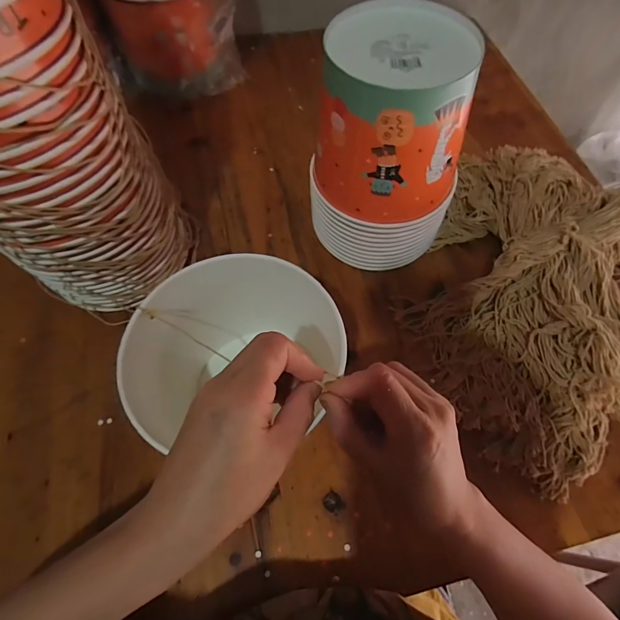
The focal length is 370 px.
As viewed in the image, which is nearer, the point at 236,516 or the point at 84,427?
the point at 236,516

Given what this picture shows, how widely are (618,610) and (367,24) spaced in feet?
2.73

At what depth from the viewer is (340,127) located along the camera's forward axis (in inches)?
12.81

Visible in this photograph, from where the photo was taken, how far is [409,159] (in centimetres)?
32.5

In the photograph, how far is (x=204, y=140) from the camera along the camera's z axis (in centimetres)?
58.0

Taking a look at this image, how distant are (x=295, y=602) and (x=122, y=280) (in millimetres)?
347

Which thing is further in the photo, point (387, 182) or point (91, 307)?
point (91, 307)

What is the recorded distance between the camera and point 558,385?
1.094 ft

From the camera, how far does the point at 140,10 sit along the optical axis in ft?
1.67

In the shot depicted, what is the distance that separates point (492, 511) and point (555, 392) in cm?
14.2

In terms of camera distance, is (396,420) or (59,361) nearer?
(396,420)

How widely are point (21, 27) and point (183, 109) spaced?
0.41 meters

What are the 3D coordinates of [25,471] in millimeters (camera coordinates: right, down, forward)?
(-275, 157, 370)

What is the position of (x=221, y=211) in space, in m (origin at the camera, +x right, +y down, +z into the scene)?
(-0.117, -0.132, 0.508)

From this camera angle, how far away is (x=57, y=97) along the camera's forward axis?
266 mm

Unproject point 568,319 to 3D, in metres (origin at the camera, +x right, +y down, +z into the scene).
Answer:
(0.243, 0.009, 0.334)

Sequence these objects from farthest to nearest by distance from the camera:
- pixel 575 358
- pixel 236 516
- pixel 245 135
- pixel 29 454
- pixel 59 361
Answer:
1. pixel 245 135
2. pixel 59 361
3. pixel 29 454
4. pixel 575 358
5. pixel 236 516

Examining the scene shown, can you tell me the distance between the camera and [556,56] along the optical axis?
2.744 ft

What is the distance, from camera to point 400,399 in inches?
8.53

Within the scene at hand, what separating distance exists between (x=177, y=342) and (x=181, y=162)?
1.116 ft

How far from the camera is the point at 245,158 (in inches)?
21.88

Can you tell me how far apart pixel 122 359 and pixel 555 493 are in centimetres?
39.6

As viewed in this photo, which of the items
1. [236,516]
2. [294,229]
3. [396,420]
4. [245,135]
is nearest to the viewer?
[236,516]
